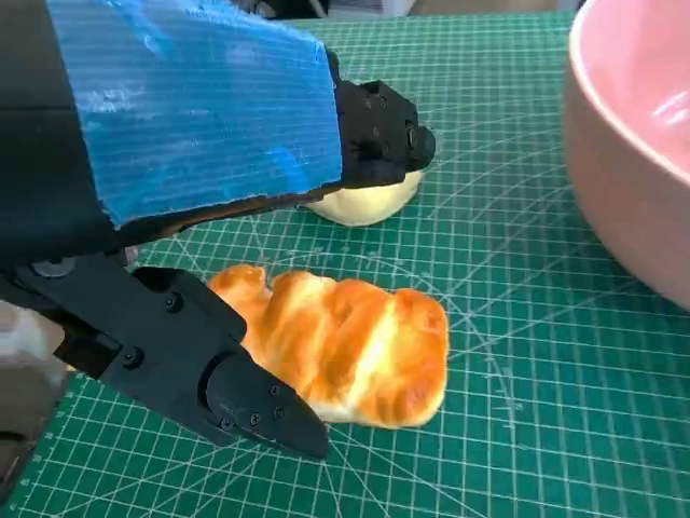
dist pixel (353, 313) to the braided bread located at (346, 344) (meters):
0.013
the braided bread located at (346, 344) or pixel (273, 162) in front:
pixel (273, 162)
pixel (376, 503) depth (from camera) (meters):
0.167
pixel (126, 426) distance from lens (meters):
0.195
distance from camera to pixel (309, 356) (meters):
0.161
